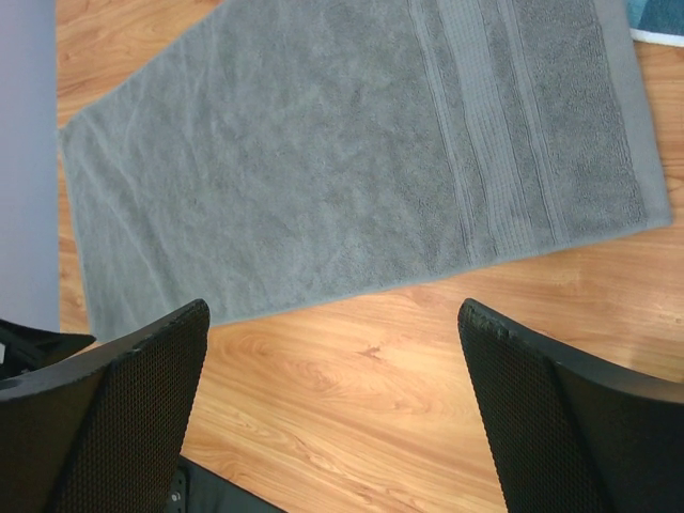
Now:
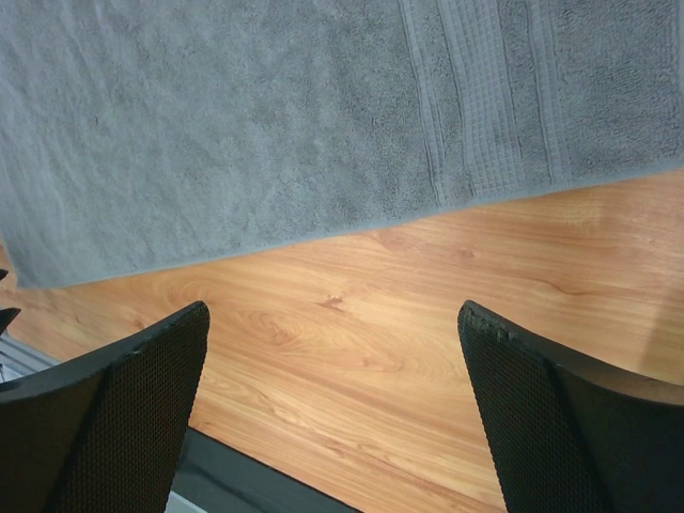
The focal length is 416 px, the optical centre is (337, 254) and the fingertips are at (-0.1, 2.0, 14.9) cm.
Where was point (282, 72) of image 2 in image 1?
[351, 167]
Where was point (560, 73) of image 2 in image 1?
[553, 168]
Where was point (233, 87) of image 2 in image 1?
[312, 177]
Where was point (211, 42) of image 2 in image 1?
[298, 146]
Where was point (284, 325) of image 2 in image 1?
[327, 373]
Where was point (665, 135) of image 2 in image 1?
[631, 208]
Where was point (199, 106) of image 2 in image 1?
[282, 191]
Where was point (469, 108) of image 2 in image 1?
[491, 192]
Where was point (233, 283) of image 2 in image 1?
[286, 336]
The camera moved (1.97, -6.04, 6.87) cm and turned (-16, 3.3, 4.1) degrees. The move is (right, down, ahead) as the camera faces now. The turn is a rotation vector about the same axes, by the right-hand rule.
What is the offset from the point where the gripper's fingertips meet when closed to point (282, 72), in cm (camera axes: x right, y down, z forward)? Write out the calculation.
Same point in image 1: (351, 167)
Lens distortion: small
Corrected for the turn = (351, 167) rotated by (16, -3.3, -4.1) degrees = (316, 35)
Shift in y = 35 - 72 = -37 px
Pixels from centre = 35 - 254 = -219 px
Depth = (focal length · move down - pixels from centre · move ahead) / shift = (416 · (-6.04) - (-219) · 6.87) / (-37) = (-2512.64 - (-1504.53)) / (-37) = -1008.11 / (-37) = 27.2 cm
Right of the camera ≈ -3.6 cm
Down from the camera ≈ -12.1 cm
Offset = (right, down, depth) - fingertips = (-3.6, -12.1, 27.2) - (-0.1, 2.0, 14.9) = (-3.5, -14.1, 12.3) cm
If I closed now, would that point be between the fingertips? no
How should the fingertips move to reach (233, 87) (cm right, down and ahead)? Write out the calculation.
Same point in image 1: (312, 177)
Lens distortion: small
Corrected for the turn = (312, 177) rotated by (16, -3.3, -4.1) degrees = (274, 49)
Shift in x = 274 - 233 = 41 px
Pixels from centre = 274 - 337 = -63 px
Depth = (focal length · move right - pixels from centre · move ahead) / shift = (416 · 1.97 - (-63) · 6.87) / 41 = (819.52 - (-432.81)) / 41 = 1252.33 / 41 = 30.5 cm
Right of the camera ≈ -7.7 cm
Down from the camera ≈ -12.4 cm
Offset = (right, down, depth) - fingertips = (-7.7, -12.4, 30.5) - (-0.1, 2.0, 14.9) = (-7.6, -14.4, 15.6) cm
If I closed now, would that point be between the fingertips? no
